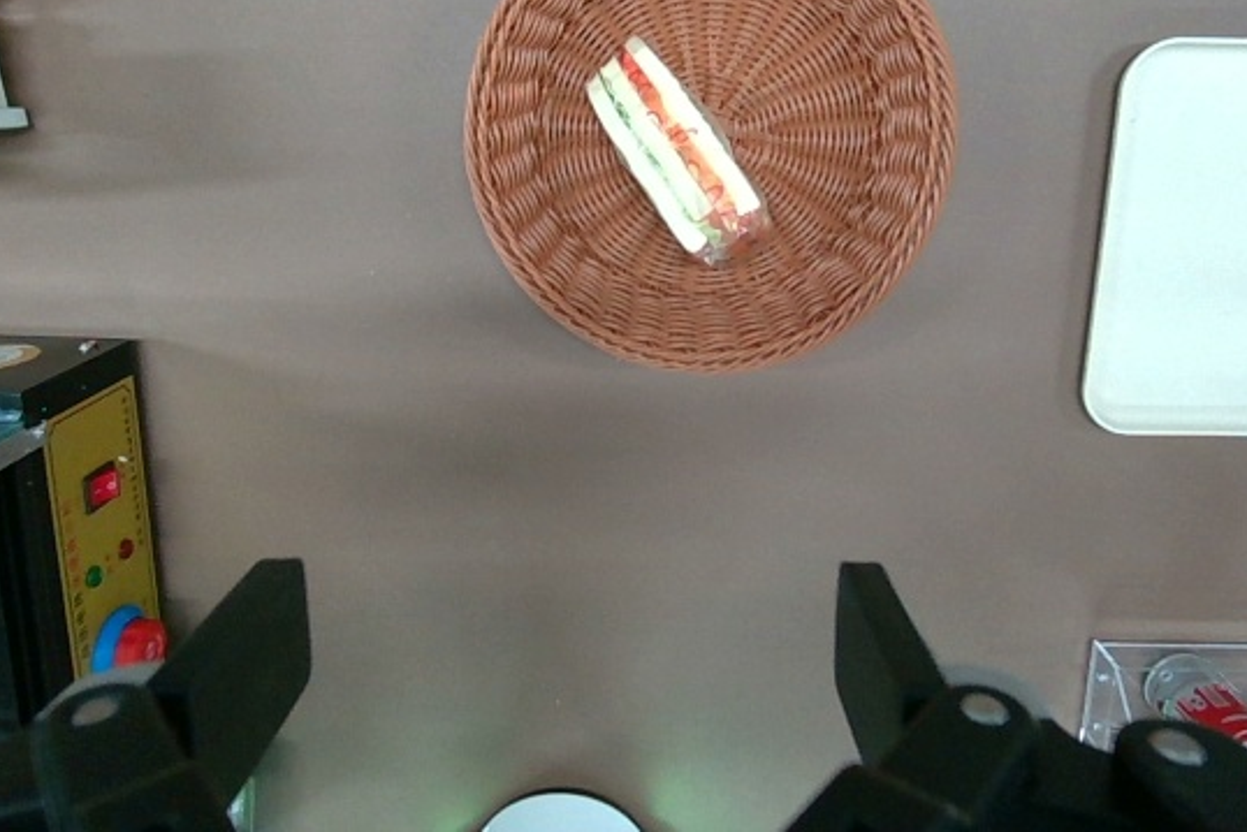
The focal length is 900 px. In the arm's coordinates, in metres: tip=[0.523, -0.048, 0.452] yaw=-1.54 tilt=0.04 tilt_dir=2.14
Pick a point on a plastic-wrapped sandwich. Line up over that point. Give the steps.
Plastic-wrapped sandwich: at (673, 149)
Going straight down, the gripper lands at: (647, 243)
Error right in the image ≈ 0.018 m
Error up in the image ≈ 0.063 m
Image right, in the arm's axes = (cos(yaw), sin(yaw)) = (cos(-1.54), sin(-1.54)) = (0.031, -1.000)
Image up, in the arm's axes = (-sin(yaw), cos(yaw)) = (1.000, 0.031)
Move = error right × image right + error up × image up = 0.018 × (0.031, -1.000) + 0.063 × (1.000, 0.031) = (0.064, -0.016) m
New position = tip + move = (0.523, -0.048) + (0.064, -0.016) = (0.587, -0.064) m
Length of the move = √(0.064² + (-0.016)²) = 0.066 m
Lined up to begin with (within 0.02 m)? 0.066 ≥ 0.02, so no
